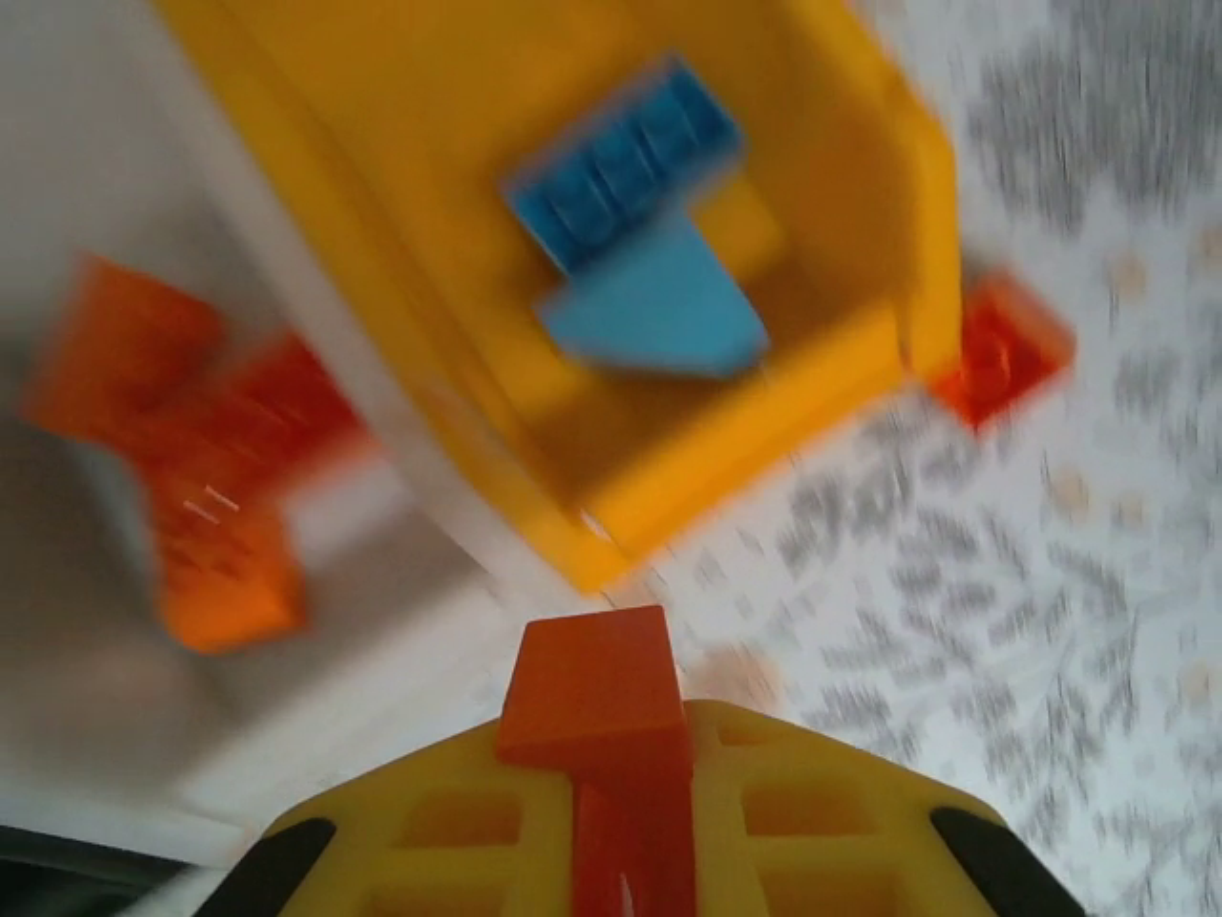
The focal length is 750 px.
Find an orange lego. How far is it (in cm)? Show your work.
Pixel: (1016, 344)
Opposite edges: (944, 404), (1043, 305)
Span in pixels = sqrt((1043 - 944)^2 + (404 - 305)^2) = 140 px
True span ≈ 3.7 cm
Distance from the camera = focal length * true span / span in pixels = 750 * 3.7 / 140 = 19.8 cm
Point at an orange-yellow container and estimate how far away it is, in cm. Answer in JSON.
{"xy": [388, 119], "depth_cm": 22.6}
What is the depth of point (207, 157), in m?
0.152
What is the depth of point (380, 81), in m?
0.224
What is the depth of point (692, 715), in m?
0.085
